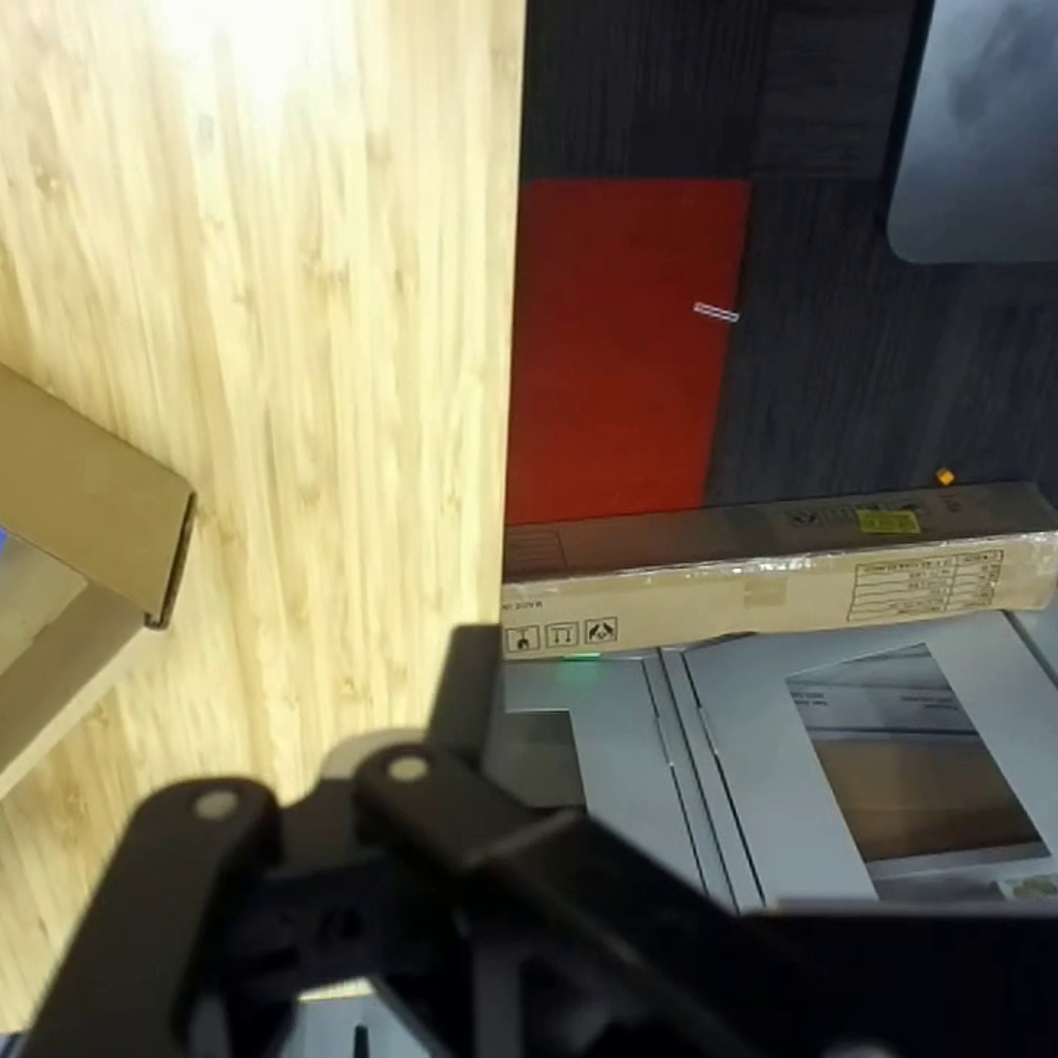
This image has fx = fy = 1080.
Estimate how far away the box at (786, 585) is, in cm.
146.2
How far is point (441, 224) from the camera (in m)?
0.319
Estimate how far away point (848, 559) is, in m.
1.413
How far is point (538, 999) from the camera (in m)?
0.099
